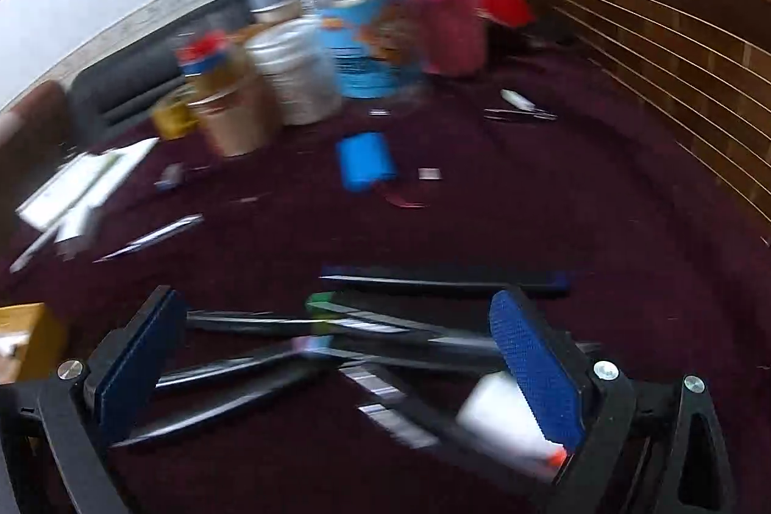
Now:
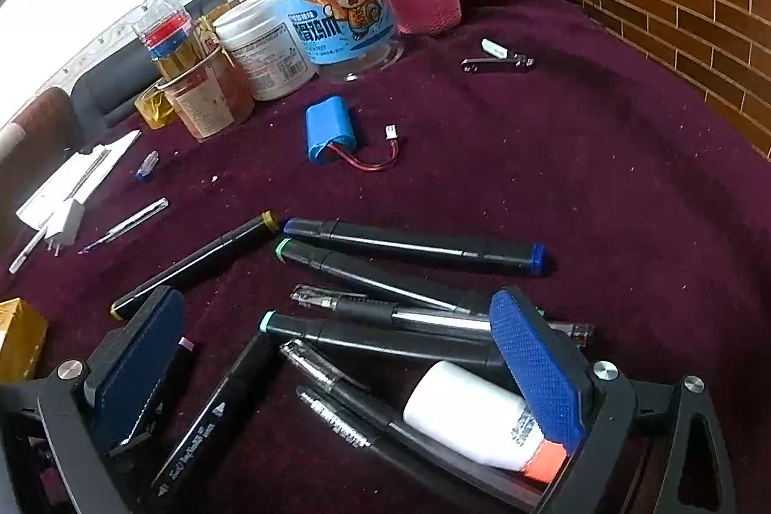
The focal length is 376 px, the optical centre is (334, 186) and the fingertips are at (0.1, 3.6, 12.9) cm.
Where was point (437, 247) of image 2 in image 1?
[473, 280]
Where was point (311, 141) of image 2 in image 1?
[349, 174]
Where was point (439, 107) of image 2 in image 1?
[468, 151]
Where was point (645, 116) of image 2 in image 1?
[648, 173]
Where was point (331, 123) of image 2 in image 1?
[373, 160]
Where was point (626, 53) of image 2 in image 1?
[632, 113]
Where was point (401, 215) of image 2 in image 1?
[435, 249]
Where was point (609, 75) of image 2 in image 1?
[621, 137]
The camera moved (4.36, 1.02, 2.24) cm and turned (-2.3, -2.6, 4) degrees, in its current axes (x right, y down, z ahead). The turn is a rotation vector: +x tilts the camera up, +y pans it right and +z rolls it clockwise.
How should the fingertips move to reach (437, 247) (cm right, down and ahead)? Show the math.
In image 1: (473, 280)
Lens distortion: too large to triangulate
Depth by eye ≈ 16.8 cm
Right of the camera ≈ 4.8 cm
Down from the camera ≈ 2.8 cm
From the fingertips = (right, down, depth) - fingertips = (4.8, 2.8, 16.8) - (0.1, 3.6, 12.9) = (4.7, -0.8, 3.9) cm
Between the fingers? no
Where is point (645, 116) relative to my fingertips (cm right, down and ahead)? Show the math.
In image 1: (648, 173)
Lens distortion: too large to triangulate
Depth by eye ≈ 16.7 cm
Right of the camera ≈ 19.0 cm
Down from the camera ≈ -4.2 cm
From the fingertips = (right, down, depth) - fingertips = (19.0, -4.2, 16.7) - (0.1, 3.6, 12.9) = (18.9, -7.8, 3.8) cm
Between the fingers? no
